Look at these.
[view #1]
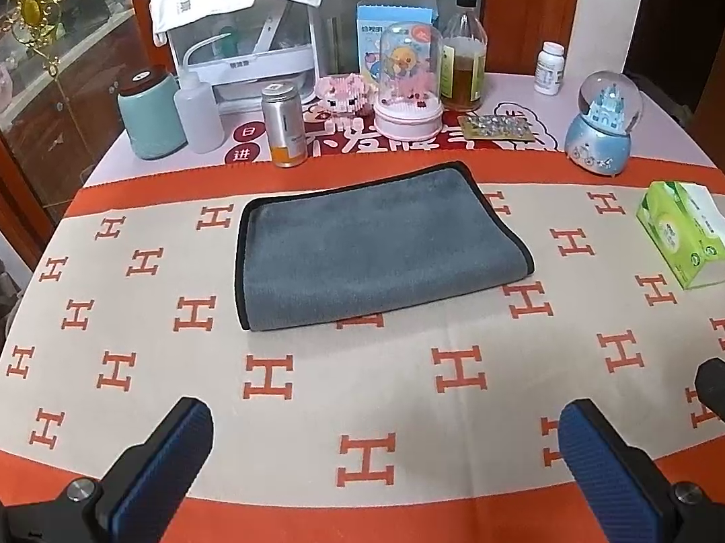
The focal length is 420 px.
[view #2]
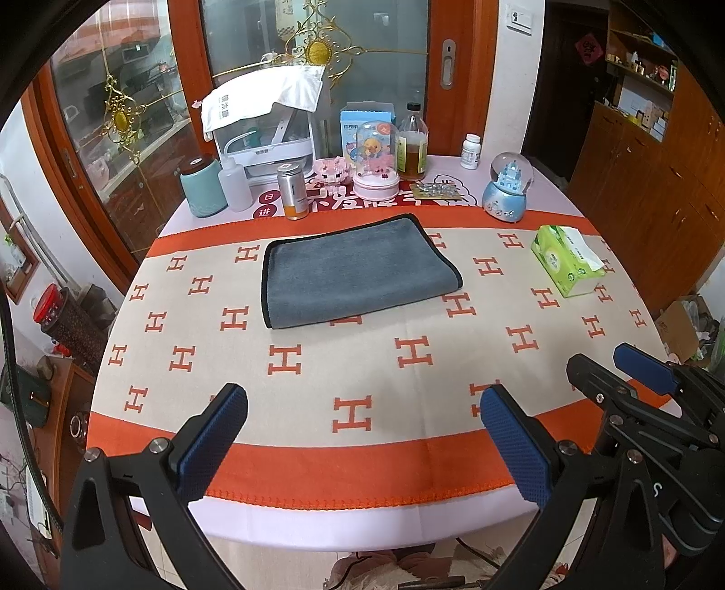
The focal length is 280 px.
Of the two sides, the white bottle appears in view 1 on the right.
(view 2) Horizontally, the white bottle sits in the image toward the right.
